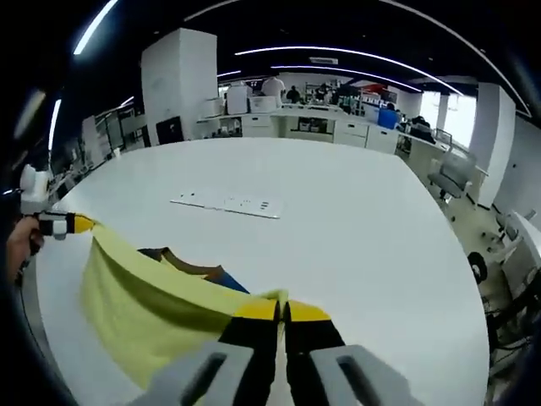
Is it the case that the surface at (299,145) is closer to the camera than the surface at (352,249)? Reply YES or NO. Answer: NO
Hey, which is nearer the camera, the surface at (245,359) or the surface at (308,279)? Answer: The surface at (245,359)
does the surface at (302,191) exceed 260 mm in distance from the camera
Reply YES or NO. Answer: YES
The surface at (398,328) vs the surface at (319,198): is the first one farther from the camera? Reply YES or NO. Answer: NO
Please determine how far apart the surface at (308,279) and the surface at (319,198) are. Give it in mm. Answer: 207 mm
